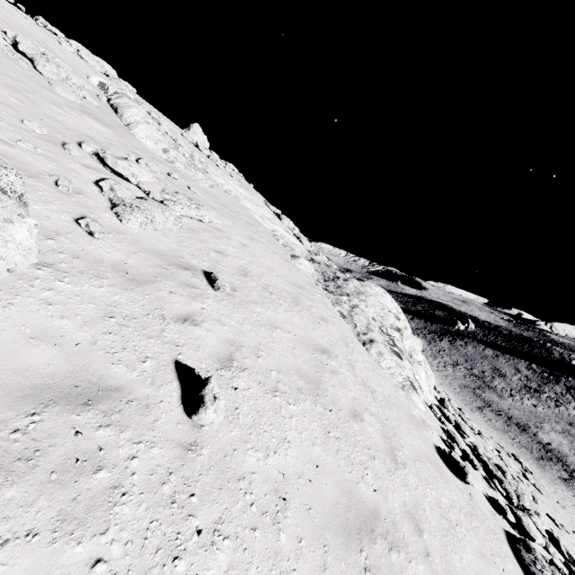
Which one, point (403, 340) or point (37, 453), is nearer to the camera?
point (37, 453)

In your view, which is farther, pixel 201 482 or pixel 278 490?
pixel 278 490

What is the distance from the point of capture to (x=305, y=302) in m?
10.7

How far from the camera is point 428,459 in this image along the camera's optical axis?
7465mm

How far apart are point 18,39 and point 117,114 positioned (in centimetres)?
411

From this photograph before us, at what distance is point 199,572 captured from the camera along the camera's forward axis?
8.61 feet

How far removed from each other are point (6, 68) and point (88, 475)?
14.1 m

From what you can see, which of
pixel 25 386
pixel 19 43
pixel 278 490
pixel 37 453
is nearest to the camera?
pixel 37 453

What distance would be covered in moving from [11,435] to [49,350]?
106cm

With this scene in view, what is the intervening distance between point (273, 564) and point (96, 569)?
173 centimetres

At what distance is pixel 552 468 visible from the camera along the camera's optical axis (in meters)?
28.4

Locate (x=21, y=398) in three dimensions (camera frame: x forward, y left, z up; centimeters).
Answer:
(286, 265, -110)

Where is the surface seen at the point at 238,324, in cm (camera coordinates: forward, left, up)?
(647, 110, -84)

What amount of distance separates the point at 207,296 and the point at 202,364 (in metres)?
2.16

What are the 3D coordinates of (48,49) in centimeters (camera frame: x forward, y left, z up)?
(1566, 1300, 1295)

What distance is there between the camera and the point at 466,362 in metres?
55.0

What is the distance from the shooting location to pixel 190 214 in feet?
31.9

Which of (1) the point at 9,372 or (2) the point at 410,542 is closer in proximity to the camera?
(1) the point at 9,372

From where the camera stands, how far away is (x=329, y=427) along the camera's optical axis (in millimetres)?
5535

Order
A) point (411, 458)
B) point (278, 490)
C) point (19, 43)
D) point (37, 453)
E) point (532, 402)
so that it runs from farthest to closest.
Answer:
point (532, 402), point (19, 43), point (411, 458), point (278, 490), point (37, 453)

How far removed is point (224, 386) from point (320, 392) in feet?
8.20

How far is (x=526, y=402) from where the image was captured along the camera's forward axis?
45.6m

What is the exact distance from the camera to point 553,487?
78.3 feet
